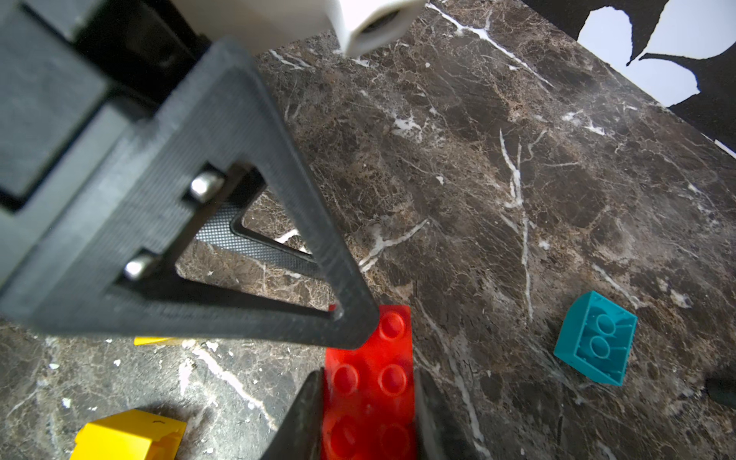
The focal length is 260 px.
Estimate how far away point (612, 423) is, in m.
0.177
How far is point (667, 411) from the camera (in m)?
0.181
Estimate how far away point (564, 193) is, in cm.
23.6
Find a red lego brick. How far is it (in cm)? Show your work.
Location: (369, 374)
Edge pixels: (325, 382), (413, 382)
Size in the image = 413 - 325 = 88 px
Actual size ≈ 2.9 cm
Depth = focal length × actual size / size in the image = 260 × 2.9 / 88 = 8.6 cm
